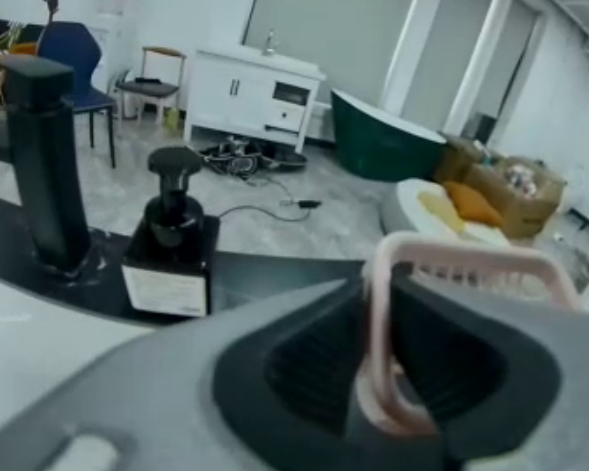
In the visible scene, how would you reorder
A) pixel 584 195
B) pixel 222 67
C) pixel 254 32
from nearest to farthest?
pixel 222 67 < pixel 254 32 < pixel 584 195

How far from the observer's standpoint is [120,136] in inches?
73.72

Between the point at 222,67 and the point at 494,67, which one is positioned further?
the point at 494,67

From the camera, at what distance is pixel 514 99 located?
7.633 feet

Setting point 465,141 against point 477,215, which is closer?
point 477,215

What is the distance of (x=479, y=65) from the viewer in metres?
2.056

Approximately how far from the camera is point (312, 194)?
1.885 metres

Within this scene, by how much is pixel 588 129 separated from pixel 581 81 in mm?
804

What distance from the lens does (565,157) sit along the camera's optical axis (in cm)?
261.4

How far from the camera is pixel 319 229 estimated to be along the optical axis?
1.610m

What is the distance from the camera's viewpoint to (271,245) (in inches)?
56.68

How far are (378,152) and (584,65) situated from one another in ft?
12.668

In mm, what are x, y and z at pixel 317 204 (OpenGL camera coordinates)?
(148, 200, -1782)

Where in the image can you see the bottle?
(169, 232)

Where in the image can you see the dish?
[470,262]

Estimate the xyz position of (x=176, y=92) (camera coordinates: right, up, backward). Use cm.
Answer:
(-96.7, 102.8, -185.2)

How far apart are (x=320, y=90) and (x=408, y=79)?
943mm

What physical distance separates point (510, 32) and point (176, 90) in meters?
3.739

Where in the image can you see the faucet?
(50, 162)

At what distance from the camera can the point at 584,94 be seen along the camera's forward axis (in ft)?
6.754
